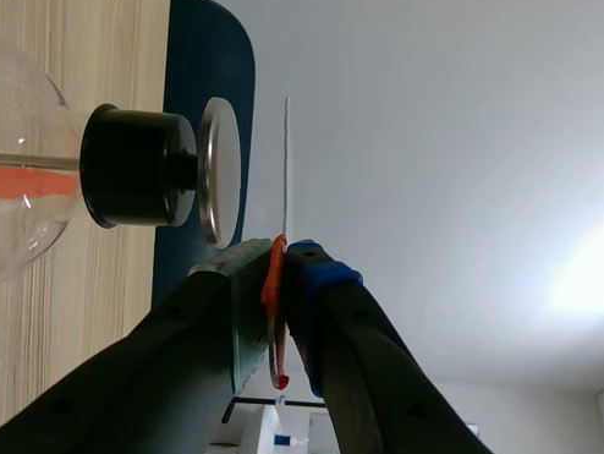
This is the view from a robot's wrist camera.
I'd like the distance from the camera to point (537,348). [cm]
around 197.0 cm
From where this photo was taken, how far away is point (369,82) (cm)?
around 105.6 cm
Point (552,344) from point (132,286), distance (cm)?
around 193.5 cm
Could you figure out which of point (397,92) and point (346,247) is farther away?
point (346,247)
